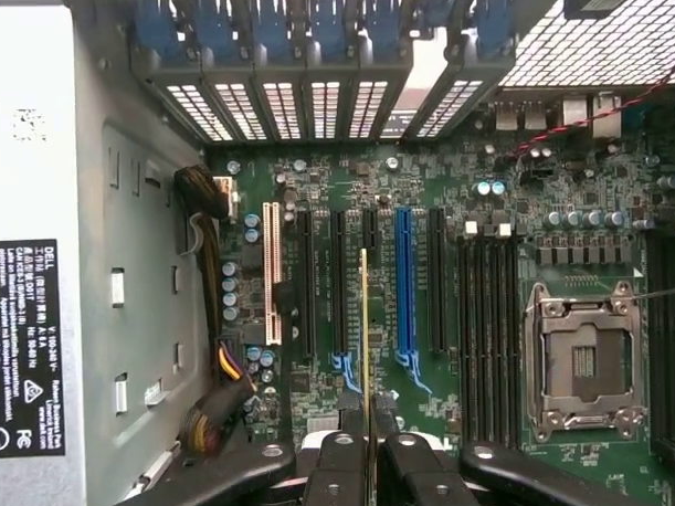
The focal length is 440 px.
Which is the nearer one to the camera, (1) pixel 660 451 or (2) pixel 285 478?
(2) pixel 285 478

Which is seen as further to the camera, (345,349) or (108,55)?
(345,349)

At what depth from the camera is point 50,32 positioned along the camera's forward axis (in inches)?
5.05

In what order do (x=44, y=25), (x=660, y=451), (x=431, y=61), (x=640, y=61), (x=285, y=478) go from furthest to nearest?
(x=660, y=451) > (x=640, y=61) > (x=431, y=61) > (x=44, y=25) > (x=285, y=478)

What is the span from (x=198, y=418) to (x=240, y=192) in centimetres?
13.6

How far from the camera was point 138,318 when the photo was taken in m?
0.170

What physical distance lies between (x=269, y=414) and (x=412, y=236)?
0.475 feet

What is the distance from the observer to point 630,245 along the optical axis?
0.922 ft

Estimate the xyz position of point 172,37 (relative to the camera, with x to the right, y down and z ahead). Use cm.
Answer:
(-6.1, -8.0, 16.0)

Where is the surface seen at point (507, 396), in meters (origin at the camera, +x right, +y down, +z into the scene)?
(0.108, 0.091, 0.275)

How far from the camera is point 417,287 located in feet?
0.907

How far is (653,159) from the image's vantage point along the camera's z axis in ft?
0.924

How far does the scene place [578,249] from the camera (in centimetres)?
27.4

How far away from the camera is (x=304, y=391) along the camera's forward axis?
27.3 cm

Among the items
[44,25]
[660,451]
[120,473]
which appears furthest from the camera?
[660,451]

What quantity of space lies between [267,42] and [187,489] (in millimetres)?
147

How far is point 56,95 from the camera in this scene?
128 millimetres

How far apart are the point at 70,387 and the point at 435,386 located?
0.691 ft

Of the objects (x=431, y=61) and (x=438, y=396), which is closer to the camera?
(x=431, y=61)

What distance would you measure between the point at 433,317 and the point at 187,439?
156 mm

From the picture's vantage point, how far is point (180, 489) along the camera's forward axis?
0.084m

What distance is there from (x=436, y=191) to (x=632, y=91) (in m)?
0.123

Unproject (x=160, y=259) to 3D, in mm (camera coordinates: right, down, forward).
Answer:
(-79, 3, 194)
